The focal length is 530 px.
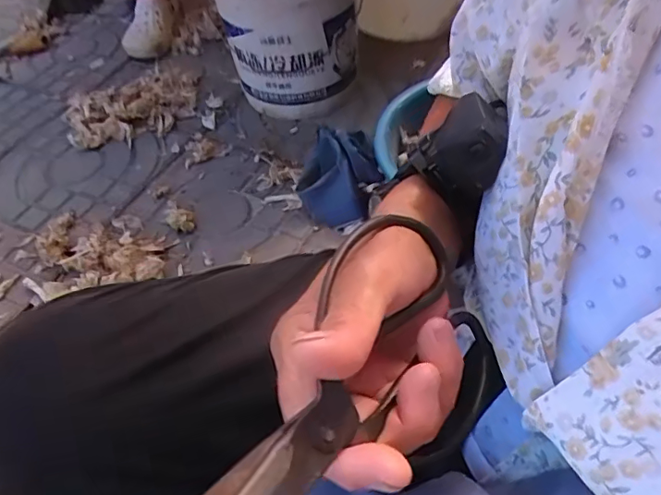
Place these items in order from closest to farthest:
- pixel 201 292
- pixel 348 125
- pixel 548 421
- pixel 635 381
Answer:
pixel 635 381, pixel 548 421, pixel 201 292, pixel 348 125

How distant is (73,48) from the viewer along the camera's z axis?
1.061 metres

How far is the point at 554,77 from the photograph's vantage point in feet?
0.694

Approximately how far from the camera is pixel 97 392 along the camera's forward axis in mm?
245

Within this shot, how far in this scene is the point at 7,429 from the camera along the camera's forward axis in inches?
9.27

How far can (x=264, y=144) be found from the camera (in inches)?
34.93

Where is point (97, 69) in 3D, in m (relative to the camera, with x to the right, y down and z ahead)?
(-0.441, -0.338, 1.025)

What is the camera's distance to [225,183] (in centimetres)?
86.1

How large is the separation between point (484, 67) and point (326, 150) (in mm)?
480

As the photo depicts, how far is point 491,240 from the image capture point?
0.257m

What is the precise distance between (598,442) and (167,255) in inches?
26.49

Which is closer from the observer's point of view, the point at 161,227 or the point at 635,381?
the point at 635,381

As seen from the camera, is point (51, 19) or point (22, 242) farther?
point (51, 19)

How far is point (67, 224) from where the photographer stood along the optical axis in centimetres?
80.8

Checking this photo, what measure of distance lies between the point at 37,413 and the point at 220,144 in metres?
0.700

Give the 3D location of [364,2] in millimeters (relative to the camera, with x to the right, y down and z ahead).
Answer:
(57, -403, 863)

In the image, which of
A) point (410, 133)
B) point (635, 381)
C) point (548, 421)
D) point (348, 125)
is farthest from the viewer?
point (348, 125)

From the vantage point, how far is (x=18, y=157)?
2.884ft

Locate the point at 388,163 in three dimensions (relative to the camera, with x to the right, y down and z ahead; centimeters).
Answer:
(8.4, -12.0, 75.3)

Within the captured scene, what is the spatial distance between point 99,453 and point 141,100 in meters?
0.788

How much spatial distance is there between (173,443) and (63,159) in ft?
2.490

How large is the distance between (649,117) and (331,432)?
6.15 inches
